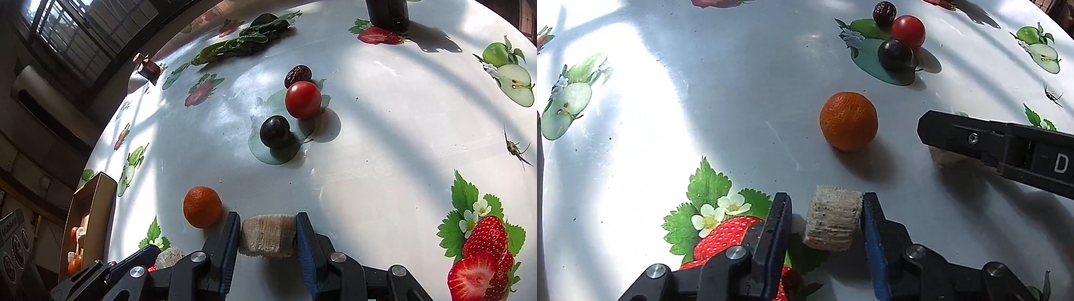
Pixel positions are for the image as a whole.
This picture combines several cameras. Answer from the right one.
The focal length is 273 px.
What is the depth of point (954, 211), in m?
0.137
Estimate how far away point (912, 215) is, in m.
0.133
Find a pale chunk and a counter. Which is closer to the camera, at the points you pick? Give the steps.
Pale chunk: at (833, 221), depth ~ 10.6 cm
Counter: at (722, 79), depth ~ 16.9 cm
Depths: 10.6 < 16.9
Closer: pale chunk
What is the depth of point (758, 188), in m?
0.131
